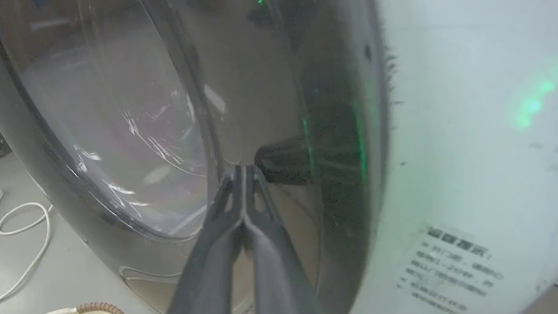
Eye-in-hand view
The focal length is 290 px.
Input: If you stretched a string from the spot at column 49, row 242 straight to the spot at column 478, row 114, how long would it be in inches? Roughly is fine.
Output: 35 in.
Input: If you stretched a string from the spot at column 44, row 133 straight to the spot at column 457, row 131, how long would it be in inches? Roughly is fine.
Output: 16 in.
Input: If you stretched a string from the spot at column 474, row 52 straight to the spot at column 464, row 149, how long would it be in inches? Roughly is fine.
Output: 1 in.
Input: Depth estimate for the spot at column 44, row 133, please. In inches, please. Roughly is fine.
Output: 13 in.
